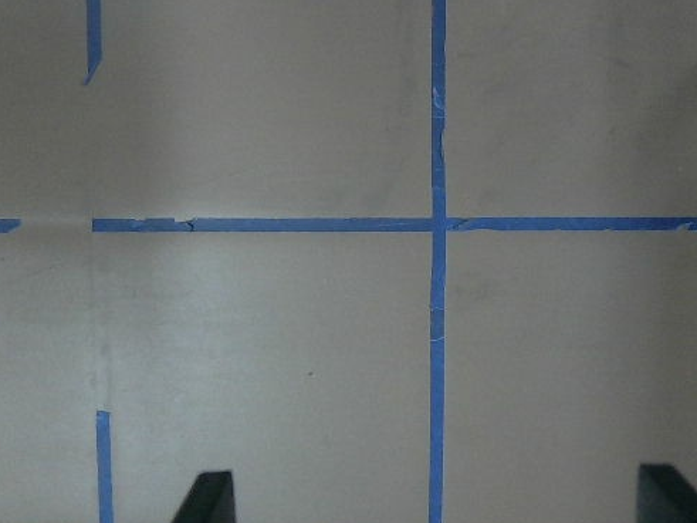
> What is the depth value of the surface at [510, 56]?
46.0 cm
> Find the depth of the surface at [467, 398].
48.8 cm
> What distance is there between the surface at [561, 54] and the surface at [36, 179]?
38.8 cm
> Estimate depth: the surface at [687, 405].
48.2 cm
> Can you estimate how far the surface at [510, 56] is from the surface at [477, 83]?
3.0 cm
